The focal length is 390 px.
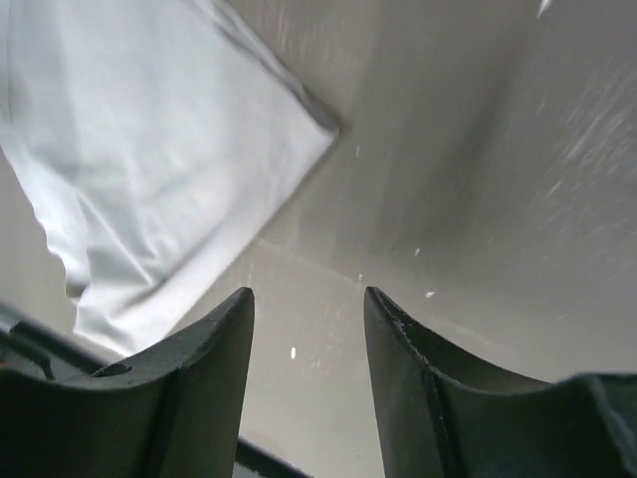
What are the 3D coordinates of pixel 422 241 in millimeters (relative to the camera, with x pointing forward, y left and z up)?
(151, -40, 0)

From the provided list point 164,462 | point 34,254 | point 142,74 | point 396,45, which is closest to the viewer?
point 164,462

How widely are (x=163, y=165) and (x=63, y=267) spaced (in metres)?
0.143

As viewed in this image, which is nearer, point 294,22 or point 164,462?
point 164,462

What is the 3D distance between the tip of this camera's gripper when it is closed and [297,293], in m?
0.043

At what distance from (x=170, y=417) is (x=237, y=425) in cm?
6.4

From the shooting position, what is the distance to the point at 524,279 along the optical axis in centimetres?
14.2

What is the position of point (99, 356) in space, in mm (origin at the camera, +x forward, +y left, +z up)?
(316, 180, -93)

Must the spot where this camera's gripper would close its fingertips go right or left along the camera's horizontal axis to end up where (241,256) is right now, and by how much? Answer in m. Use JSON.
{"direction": "left", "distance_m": 0.034}

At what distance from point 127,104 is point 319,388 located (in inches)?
6.92

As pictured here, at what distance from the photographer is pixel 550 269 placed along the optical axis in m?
0.136

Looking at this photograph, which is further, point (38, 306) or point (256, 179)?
point (38, 306)

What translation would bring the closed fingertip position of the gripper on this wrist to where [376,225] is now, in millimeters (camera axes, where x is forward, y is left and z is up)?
(6, -27, 27)

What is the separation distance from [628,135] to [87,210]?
0.819 ft

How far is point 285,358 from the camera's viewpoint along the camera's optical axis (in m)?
0.220

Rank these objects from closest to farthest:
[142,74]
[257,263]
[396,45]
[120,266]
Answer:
[396,45] < [142,74] < [257,263] < [120,266]

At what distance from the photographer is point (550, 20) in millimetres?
103

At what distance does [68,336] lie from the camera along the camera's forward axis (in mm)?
321

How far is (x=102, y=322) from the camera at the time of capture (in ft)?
0.929

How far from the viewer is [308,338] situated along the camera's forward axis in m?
0.204

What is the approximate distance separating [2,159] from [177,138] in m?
0.141

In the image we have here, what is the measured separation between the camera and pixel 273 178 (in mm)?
162

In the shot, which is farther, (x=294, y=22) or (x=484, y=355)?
(x=484, y=355)

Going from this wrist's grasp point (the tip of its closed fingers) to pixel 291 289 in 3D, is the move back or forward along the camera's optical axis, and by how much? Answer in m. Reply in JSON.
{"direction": "forward", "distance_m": 0.042}

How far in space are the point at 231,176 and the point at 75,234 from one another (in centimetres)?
13.6

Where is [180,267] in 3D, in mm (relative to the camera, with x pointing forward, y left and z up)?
(216, 76, -14)

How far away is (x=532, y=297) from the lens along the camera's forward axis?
144mm
